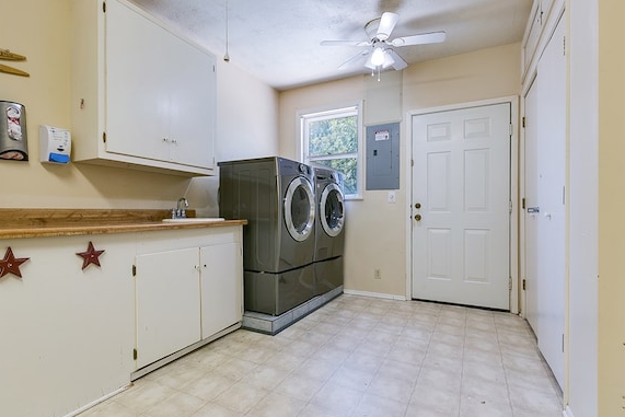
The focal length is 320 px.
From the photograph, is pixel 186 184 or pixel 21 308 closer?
pixel 21 308

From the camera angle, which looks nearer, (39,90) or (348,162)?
(39,90)

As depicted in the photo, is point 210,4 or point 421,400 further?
point 210,4

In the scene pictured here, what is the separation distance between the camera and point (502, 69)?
3.18 meters

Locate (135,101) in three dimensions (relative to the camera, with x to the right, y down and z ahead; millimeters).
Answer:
(-1136, -687, 2036)

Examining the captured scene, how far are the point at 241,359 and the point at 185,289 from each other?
0.60 meters

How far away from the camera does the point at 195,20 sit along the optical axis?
2.62 metres

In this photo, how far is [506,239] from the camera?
3170 millimetres

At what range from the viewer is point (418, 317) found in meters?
3.01

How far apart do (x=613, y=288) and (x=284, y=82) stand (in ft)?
11.9

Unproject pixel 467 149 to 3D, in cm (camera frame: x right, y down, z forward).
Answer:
(156, -59, 331)

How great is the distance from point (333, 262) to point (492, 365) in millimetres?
1795

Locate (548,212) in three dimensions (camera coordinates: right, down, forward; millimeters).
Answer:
(1421, 26, 1997)

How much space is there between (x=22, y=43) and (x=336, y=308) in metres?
3.10

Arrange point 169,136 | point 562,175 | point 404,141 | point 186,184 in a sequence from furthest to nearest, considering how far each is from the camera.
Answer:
point 404,141, point 186,184, point 169,136, point 562,175

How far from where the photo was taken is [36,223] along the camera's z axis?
1.79m

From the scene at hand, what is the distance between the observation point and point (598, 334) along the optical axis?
1.23 m

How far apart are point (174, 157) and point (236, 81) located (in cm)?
154

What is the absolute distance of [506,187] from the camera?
3164 millimetres

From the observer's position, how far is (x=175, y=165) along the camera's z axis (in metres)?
2.36

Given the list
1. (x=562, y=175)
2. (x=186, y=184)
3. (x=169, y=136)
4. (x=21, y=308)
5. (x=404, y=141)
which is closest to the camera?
(x=21, y=308)

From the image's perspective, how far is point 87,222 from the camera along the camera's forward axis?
79.6 inches

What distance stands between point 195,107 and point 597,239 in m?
2.52
